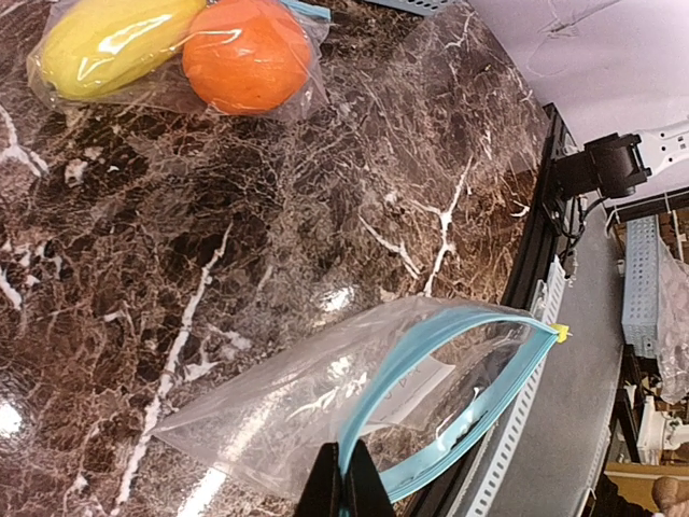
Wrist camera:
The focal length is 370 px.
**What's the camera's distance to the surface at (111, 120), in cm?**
17.8 cm

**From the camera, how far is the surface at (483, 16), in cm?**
53.7 cm

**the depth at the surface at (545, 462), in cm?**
37.9 cm

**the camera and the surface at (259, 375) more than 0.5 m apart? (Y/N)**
N

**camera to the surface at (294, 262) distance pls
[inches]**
9.2 in

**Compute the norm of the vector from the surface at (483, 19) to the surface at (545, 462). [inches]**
28.5 in

